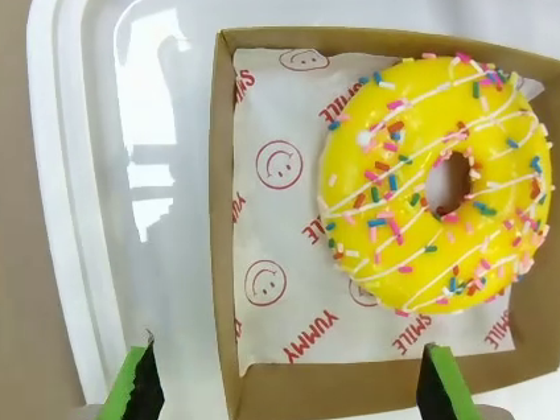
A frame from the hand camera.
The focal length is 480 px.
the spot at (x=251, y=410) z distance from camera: 157 millimetres
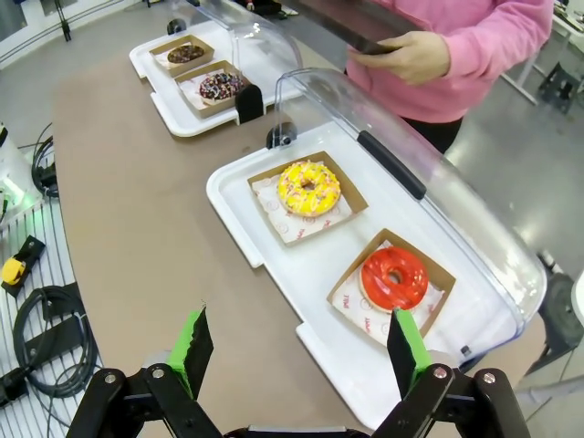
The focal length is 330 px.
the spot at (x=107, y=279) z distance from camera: 441 millimetres
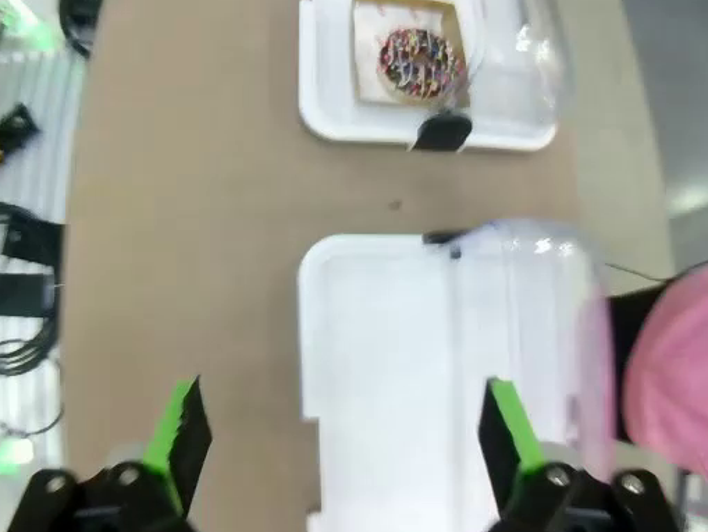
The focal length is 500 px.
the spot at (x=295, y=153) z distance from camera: 530 millimetres
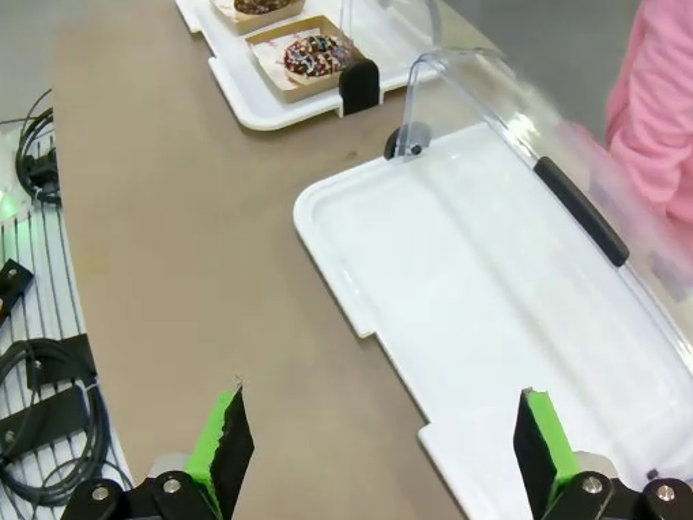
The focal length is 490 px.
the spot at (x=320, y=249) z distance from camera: 492 millimetres
